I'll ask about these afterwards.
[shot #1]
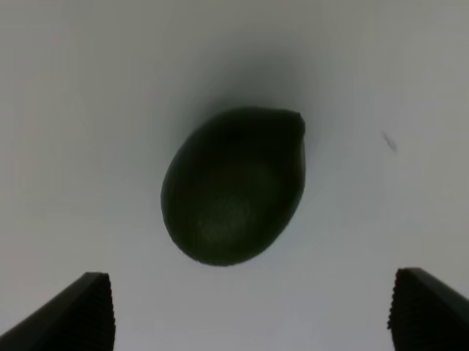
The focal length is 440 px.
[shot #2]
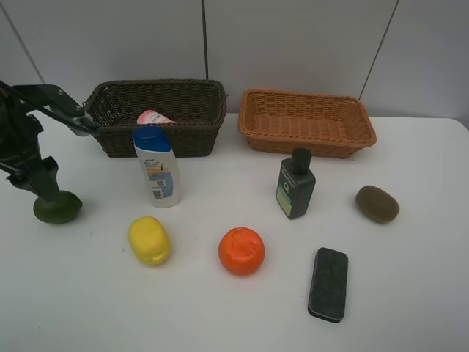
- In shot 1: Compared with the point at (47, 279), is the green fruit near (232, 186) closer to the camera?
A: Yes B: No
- A: Yes
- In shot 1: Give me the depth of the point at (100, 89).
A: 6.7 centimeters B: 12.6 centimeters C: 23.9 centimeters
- C: 23.9 centimeters
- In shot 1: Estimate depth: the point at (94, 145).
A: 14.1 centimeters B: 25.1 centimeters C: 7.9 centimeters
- B: 25.1 centimeters
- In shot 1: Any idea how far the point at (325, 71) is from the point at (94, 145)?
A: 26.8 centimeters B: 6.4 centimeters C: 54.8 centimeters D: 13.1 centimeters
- D: 13.1 centimeters
